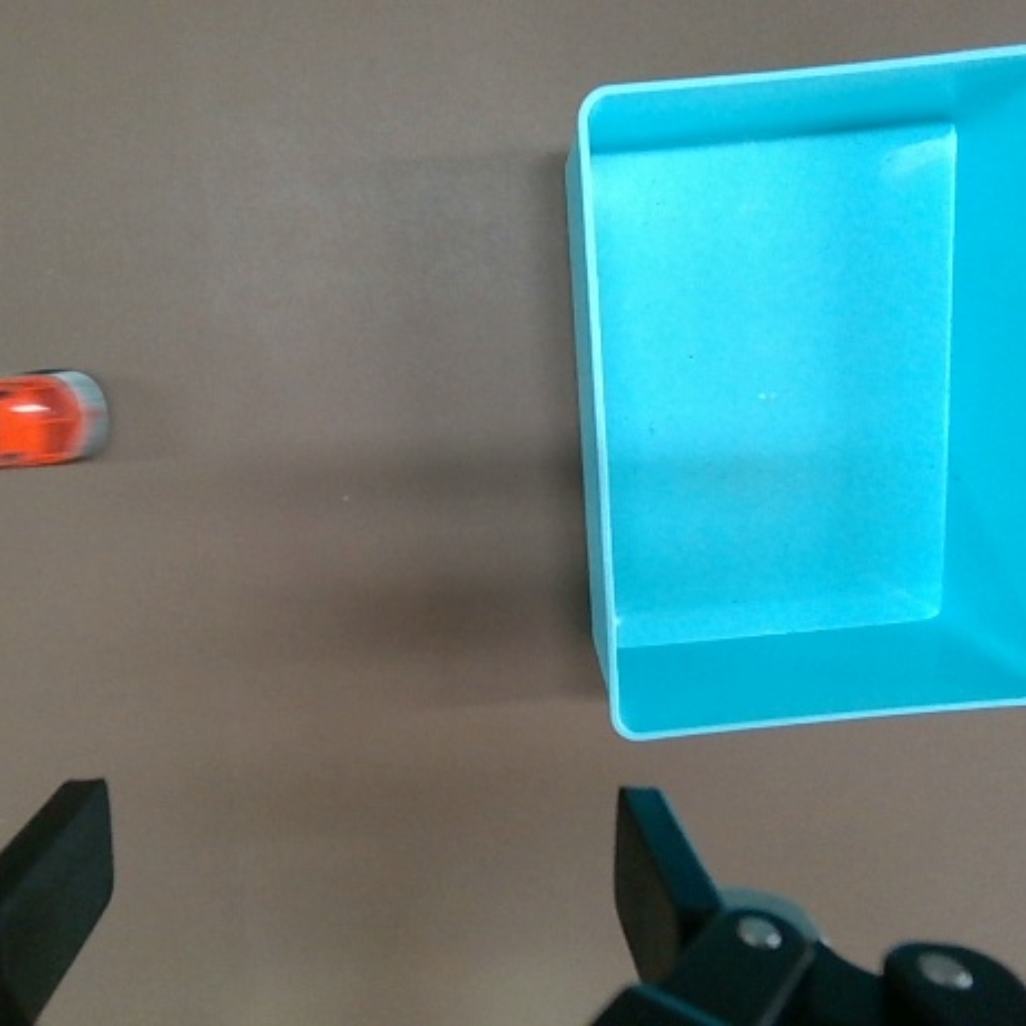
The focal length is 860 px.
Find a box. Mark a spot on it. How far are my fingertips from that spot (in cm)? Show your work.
Where the fingertips would meet: pixel (371, 808), depth ≈ 16.4 cm
Box: pixel (835, 268), depth ≈ 49.5 cm
Forward = object depth − fingertip depth = 49.5 − 16.4 = 33.1 cm
Right of the fingertips ≈ 24.6 cm
Down from the fingertips ≈ -19.1 cm
Distance = √(forward² + right² + down²) = √(33.1² + 24.6² + (-19.1)²) = 45.4 cm
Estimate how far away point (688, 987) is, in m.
0.094
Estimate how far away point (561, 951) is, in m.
0.584
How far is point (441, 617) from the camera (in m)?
0.536
